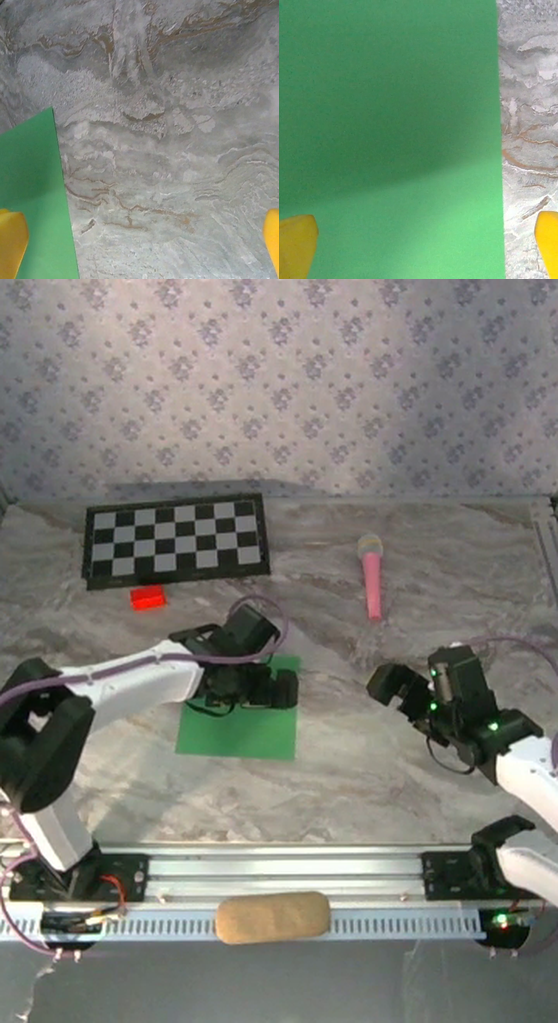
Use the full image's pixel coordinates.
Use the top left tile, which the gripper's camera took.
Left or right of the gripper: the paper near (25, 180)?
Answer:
left
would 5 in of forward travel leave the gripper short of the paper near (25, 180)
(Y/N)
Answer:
Y.
